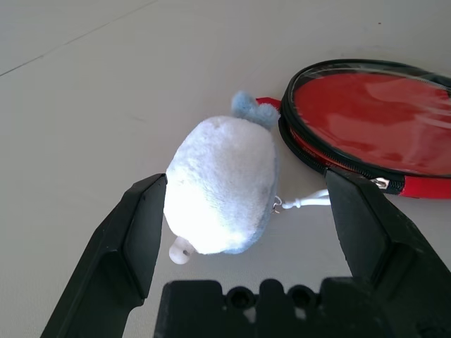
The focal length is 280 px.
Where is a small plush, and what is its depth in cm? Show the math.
Location: (222, 183)
Endpoints: (195, 128), (258, 240)
Size in pixels = √((258 - 195)² + (240 - 128)²) = 129 px
Physical size ≈ 8.1 cm
Distance from the camera = focal length · physical size / size in pixels = 280 · 8.1 / 129 = 17.6 cm
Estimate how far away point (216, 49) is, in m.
0.388
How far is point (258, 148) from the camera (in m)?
0.171
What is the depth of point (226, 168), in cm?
16.3
